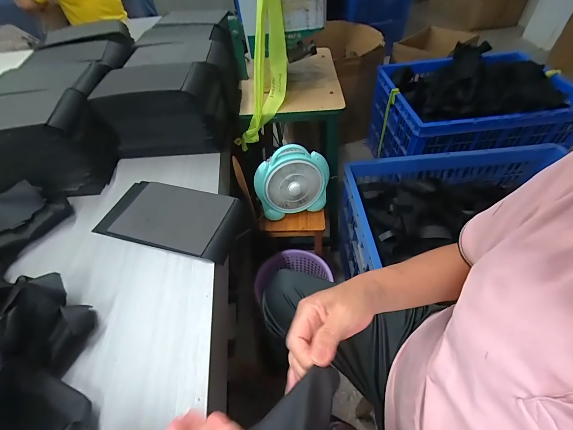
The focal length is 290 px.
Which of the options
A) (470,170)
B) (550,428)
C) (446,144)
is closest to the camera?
(550,428)

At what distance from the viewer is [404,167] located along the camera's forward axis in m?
1.070

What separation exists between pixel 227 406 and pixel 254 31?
38.70 inches

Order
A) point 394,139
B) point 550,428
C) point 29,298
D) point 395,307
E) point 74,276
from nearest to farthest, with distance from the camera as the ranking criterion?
point 550,428, point 395,307, point 29,298, point 74,276, point 394,139

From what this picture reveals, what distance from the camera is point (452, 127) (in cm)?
122.1

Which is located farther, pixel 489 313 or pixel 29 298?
pixel 29 298

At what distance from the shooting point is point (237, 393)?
76.4cm

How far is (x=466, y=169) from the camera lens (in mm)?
1045

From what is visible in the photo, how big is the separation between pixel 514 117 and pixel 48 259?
65.46 inches

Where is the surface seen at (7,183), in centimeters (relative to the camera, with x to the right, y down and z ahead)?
(-59.5, -6.7, 61.1)

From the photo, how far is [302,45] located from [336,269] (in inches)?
35.67

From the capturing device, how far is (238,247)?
1003mm

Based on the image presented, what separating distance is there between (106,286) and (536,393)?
23.31 inches

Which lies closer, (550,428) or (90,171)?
(550,428)

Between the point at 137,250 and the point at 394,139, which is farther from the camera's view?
the point at 394,139

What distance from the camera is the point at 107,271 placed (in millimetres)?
538

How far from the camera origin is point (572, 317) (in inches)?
7.82

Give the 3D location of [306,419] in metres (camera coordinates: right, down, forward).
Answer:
(0.018, 0.175, 0.245)

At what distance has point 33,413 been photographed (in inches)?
13.44

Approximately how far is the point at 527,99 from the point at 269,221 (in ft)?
4.128

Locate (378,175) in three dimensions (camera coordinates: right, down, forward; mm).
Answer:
(350, -149, 1092)

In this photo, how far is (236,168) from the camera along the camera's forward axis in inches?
31.08

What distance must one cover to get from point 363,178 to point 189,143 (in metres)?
0.662
